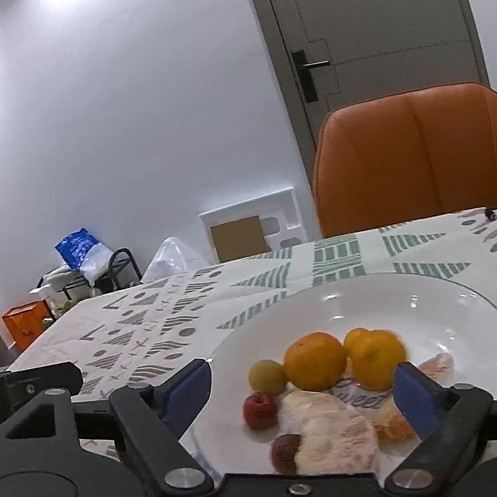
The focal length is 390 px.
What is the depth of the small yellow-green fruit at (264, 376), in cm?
27.3
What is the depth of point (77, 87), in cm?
153.4
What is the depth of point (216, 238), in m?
1.77
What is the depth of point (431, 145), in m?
0.70
